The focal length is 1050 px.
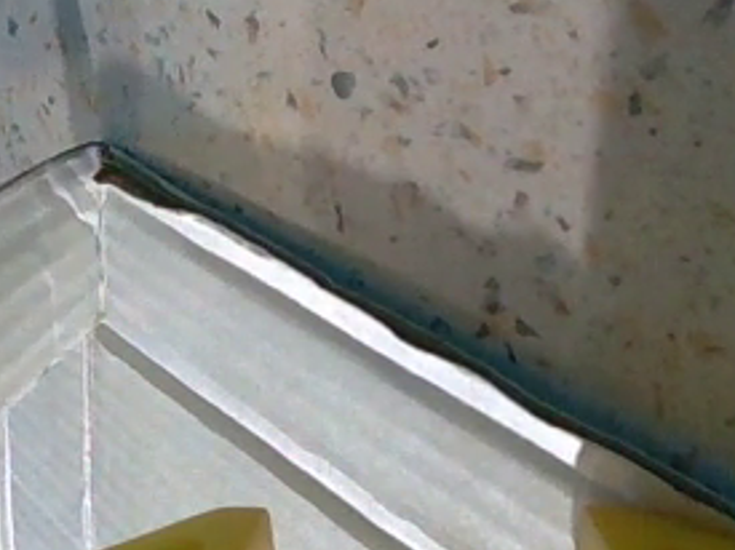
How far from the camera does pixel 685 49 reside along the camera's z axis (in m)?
0.078

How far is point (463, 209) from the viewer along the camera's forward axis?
9.9cm

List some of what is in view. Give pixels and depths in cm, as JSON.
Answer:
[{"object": "box", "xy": [324, 452], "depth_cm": 12.6}]

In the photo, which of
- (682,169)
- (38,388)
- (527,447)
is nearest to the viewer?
(682,169)

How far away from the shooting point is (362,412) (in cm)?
11.9

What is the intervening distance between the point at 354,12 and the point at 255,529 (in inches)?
1.97

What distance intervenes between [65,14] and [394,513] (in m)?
0.082

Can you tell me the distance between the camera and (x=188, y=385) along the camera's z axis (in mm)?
146

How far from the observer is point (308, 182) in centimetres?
11.5

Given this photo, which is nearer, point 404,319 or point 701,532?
point 701,532

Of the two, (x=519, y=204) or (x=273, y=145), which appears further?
(x=273, y=145)

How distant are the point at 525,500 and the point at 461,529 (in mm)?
11

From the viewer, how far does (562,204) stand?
0.090 meters

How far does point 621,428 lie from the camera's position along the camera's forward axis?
0.093 metres

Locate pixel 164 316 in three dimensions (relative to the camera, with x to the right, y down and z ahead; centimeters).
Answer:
(-2.8, 0.5, 14.5)

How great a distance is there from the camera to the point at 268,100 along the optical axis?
0.383ft

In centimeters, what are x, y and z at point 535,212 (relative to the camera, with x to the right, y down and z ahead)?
(1.5, -0.6, 9.3)

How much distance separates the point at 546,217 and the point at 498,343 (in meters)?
0.015
